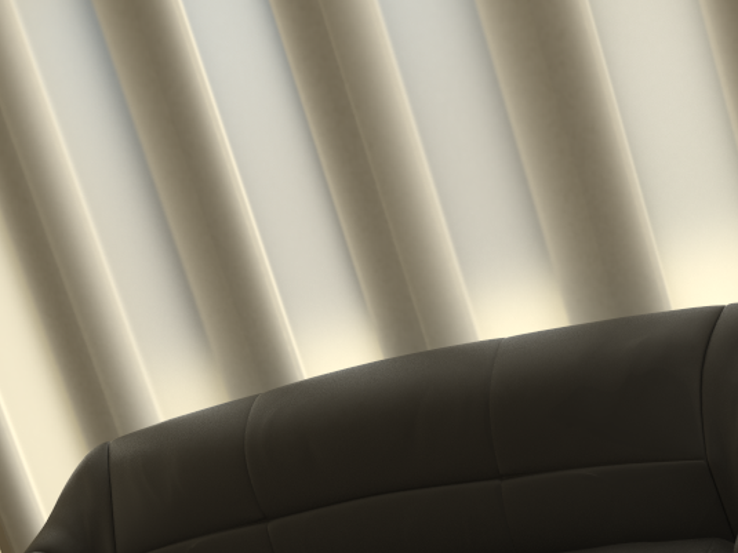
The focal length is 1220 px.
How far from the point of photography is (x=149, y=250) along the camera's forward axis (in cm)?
368

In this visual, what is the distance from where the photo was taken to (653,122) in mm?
3033

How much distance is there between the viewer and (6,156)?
3.80 meters

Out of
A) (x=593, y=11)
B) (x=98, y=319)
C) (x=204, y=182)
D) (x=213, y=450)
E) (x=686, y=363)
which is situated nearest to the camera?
(x=686, y=363)

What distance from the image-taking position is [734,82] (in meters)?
2.94

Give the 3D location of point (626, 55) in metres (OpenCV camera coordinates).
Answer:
(0.64, -0.55, 3.02)

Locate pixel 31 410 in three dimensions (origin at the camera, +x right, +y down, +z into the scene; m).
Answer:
(-1.08, 0.43, 3.99)

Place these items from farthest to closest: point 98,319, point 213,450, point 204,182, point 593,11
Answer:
point 98,319
point 204,182
point 213,450
point 593,11

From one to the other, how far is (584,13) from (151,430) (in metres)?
1.67

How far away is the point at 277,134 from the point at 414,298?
0.59 metres

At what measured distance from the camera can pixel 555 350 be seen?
9.65 ft

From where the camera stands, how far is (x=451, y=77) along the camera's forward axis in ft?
10.5

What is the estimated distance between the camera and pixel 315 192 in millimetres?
3434

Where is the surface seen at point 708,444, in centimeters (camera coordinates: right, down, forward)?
(77, 38, 273)

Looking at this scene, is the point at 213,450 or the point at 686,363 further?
the point at 213,450

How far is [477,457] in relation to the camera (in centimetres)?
295

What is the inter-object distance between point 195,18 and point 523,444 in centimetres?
151

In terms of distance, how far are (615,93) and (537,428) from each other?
87 centimetres

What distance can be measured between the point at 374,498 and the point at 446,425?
29 cm

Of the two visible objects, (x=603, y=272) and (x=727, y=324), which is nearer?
(x=727, y=324)

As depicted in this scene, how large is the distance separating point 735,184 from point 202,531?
1672mm

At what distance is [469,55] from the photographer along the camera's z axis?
3.18 meters

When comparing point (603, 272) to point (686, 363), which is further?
point (603, 272)
